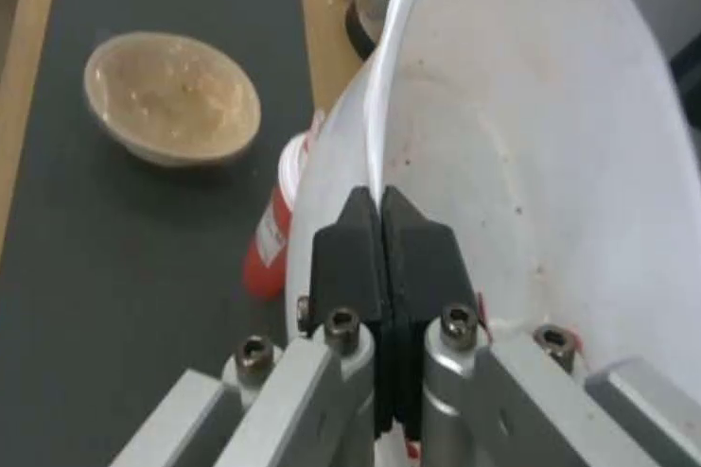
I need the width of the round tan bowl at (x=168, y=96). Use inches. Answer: 8.3 in
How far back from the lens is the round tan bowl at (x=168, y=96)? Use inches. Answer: 24.5 in
